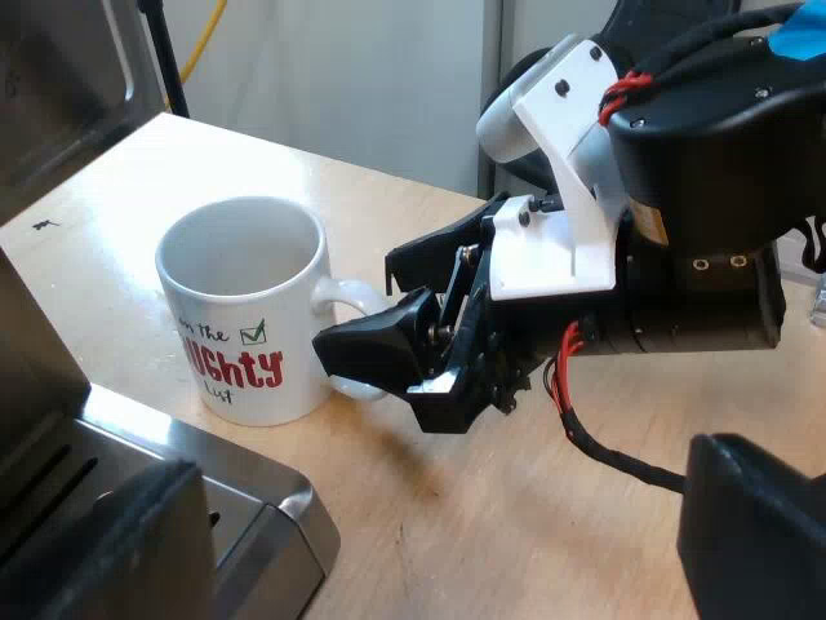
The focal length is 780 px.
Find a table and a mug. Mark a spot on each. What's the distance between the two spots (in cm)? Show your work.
Table: at (426, 195), depth ≈ 56.2 cm
Mug: at (245, 310), depth ≈ 35.2 cm
Difference across the image ≈ 12.0 cm
Depth difference = 56.2 - 35.2 = 21.0 cm
Total distance = √(difference across the image² + depth difference²) = √(12.0² + 21.0²) = 24.2 cm
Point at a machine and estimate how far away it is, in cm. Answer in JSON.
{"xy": [266, 523], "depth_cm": 30.8}
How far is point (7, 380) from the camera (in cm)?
32.2
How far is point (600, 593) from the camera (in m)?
0.348
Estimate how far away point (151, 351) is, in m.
0.454
